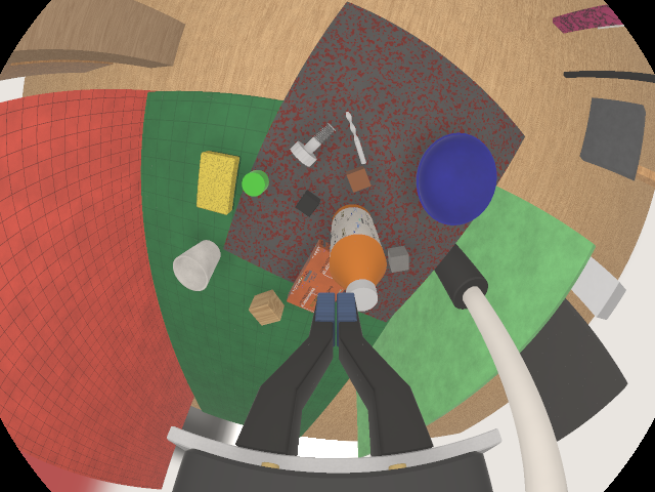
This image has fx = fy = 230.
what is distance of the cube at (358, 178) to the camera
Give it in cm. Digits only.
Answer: 31.3
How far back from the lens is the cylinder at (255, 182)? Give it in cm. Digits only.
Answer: 32.5
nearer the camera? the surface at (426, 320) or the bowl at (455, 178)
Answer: bowl at (455, 178)
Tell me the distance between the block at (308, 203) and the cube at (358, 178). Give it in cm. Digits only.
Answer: 8.2
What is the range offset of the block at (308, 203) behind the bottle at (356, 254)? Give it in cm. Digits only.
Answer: 9.7
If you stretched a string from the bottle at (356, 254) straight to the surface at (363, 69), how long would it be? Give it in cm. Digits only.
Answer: 26.4
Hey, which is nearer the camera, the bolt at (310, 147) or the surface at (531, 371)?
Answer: bolt at (310, 147)
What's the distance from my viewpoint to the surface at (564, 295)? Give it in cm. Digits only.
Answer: 31.7
